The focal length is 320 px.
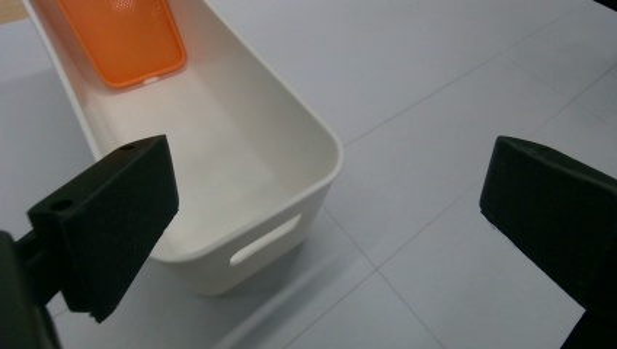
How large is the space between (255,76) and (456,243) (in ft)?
0.608

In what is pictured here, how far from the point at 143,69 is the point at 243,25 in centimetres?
12.3

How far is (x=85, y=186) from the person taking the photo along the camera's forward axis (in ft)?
0.209

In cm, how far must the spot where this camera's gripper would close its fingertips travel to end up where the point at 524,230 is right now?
6.0

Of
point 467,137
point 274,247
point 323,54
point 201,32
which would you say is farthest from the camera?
point 323,54

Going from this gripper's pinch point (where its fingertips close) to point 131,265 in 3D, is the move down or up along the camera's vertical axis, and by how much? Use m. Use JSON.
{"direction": "down", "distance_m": 0.026}

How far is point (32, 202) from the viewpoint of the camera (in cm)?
21.2

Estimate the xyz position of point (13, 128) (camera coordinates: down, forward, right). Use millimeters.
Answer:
(-36, 242, -227)

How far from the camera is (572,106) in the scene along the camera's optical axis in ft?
1.097

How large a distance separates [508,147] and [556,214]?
0.019 metres

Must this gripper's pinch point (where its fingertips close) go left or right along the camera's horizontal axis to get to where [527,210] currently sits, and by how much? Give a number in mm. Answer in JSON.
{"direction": "right", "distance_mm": 47}

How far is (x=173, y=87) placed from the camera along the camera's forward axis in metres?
0.281

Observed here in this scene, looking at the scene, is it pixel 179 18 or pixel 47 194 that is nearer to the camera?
pixel 47 194

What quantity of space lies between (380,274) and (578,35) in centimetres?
44.2

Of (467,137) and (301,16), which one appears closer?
(467,137)

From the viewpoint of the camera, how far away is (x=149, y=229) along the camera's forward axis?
79 mm

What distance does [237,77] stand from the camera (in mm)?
216

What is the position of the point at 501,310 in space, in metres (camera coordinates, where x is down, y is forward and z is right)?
(0.092, 0.211, 0.130)

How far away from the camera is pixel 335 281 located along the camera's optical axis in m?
0.209

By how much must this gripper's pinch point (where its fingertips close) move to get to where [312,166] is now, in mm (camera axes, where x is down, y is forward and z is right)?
(0, 75, -3)

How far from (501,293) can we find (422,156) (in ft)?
0.390

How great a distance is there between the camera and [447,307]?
8.21 inches

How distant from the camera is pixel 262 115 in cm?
21.0

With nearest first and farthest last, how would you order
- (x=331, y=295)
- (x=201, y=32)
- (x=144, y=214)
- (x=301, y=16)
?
1. (x=144, y=214)
2. (x=331, y=295)
3. (x=201, y=32)
4. (x=301, y=16)

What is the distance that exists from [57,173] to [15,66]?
0.132 m

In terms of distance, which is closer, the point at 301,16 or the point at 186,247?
the point at 186,247

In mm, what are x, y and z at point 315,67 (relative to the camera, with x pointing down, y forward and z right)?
(-109, 321, 6)
